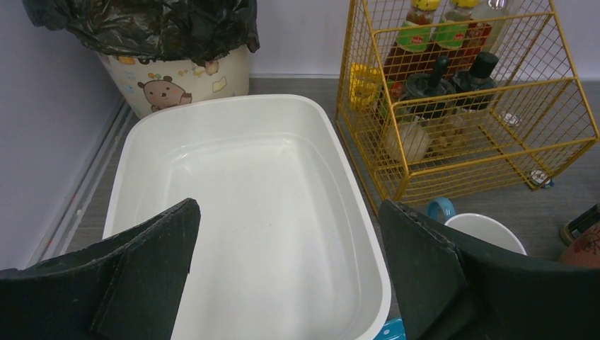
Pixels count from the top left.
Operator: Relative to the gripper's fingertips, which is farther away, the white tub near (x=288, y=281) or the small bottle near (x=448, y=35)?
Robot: small bottle
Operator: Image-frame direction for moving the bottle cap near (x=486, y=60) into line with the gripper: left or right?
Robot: left
